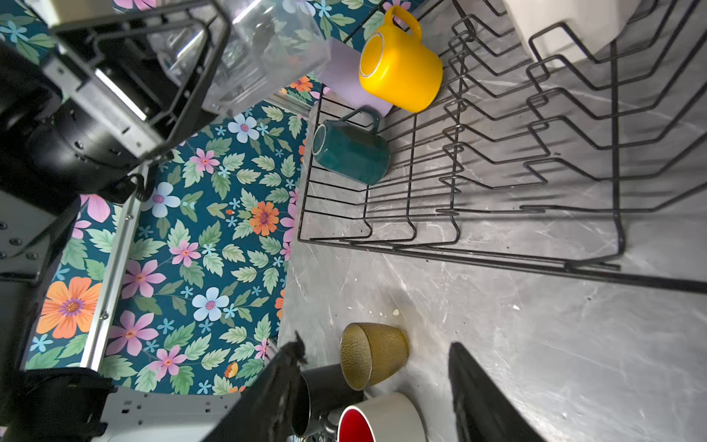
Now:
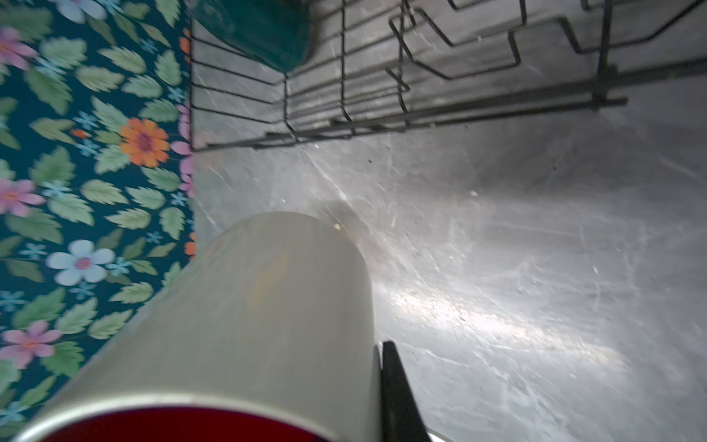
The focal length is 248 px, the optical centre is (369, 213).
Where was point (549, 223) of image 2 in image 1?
[589, 352]
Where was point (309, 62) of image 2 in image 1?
[386, 177]
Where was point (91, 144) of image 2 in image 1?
[234, 219]
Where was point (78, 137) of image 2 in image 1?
[228, 214]
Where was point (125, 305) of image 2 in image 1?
[227, 344]
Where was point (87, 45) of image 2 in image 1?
[246, 156]
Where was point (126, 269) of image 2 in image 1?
[234, 313]
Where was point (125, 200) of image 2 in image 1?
[244, 260]
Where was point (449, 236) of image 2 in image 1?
[494, 343]
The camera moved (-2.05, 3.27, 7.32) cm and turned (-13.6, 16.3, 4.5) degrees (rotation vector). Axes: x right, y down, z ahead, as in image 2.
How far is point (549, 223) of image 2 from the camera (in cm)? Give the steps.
In image 1: (589, 352)
Lens distortion: small, but non-square pixels can throw off triangulation
Depth by eye ≈ 19.4 cm
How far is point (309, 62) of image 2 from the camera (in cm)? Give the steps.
In image 1: (386, 177)
Lens distortion: small, but non-square pixels can throw off triangulation
Depth by eye ≈ 34.1 cm
